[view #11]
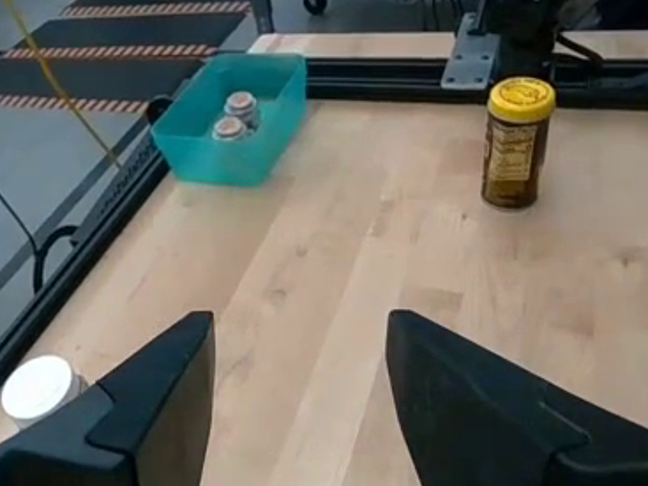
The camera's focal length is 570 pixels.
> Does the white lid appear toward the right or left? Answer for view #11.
left
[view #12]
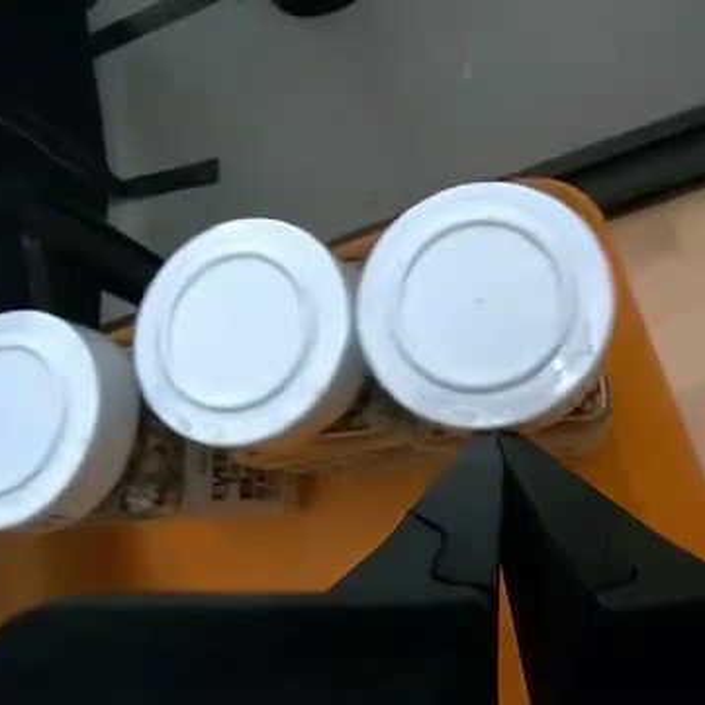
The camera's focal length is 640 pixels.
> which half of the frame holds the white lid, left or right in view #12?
right
